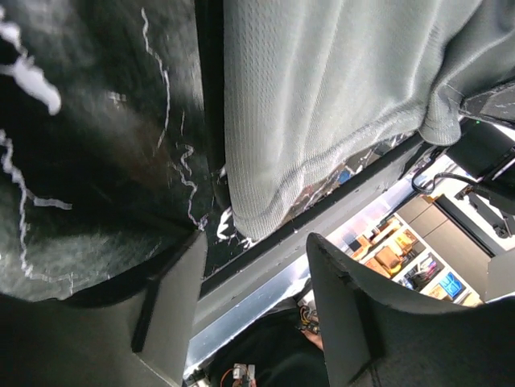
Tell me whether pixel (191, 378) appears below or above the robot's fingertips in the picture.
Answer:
below
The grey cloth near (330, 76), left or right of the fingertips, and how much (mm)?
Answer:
29 right
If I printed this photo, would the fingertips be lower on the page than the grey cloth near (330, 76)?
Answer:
yes
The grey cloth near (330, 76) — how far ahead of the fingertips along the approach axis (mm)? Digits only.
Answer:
29
